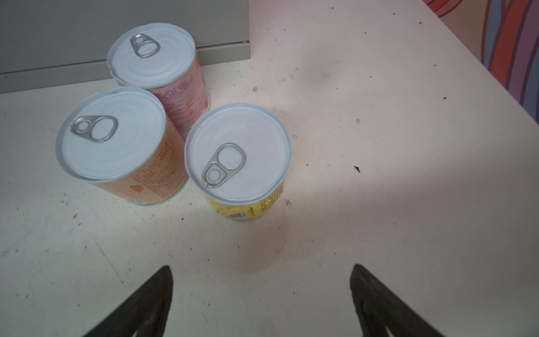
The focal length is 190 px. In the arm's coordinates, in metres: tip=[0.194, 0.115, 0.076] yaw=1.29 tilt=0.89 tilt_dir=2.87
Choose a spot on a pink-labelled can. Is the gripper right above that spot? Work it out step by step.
Pink-labelled can: at (152, 61)
Going straight down, the gripper lands at: (257, 269)
Error right in the image ≈ -0.090 m
Error up in the image ≈ 0.154 m
Image right, in the arm's axes = (cos(yaw), sin(yaw)) = (cos(1.29), sin(1.29)) = (0.277, 0.961)
Image up, in the arm's axes = (-sin(yaw), cos(yaw)) = (-0.961, 0.277)
Move = error right × image right + error up × image up = -0.090 × (0.277, 0.961) + 0.154 × (-0.961, 0.277) = (-0.173, -0.044) m
Goal = tip + move = (0.194, 0.115) + (-0.173, -0.044) = (0.021, 0.071) m
Distance to move = √((-0.173)² + (-0.044)²) = 0.179 m
Lined up (within 0.02 m)? 0.179 ≥ 0.02, so no
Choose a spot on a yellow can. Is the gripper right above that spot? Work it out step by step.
Yellow can: at (238, 146)
Going straight down, the gripper lands at: (257, 269)
Error right in the image ≈ -0.012 m
Error up in the image ≈ 0.075 m
Image right, in the arm's axes = (cos(yaw), sin(yaw)) = (cos(1.29), sin(1.29)) = (0.277, 0.961)
Image up, in the arm's axes = (-sin(yaw), cos(yaw)) = (-0.961, 0.277)
Move = error right × image right + error up × image up = -0.012 × (0.277, 0.961) + 0.075 × (-0.961, 0.277) = (-0.075, 0.009) m
Goal = tip + move = (0.194, 0.115) + (-0.075, 0.009) = (0.119, 0.124) m
Distance to move = √((-0.075)² + 0.009²) = 0.076 m
Lined up (within 0.02 m)? 0.076 ≥ 0.02, so no
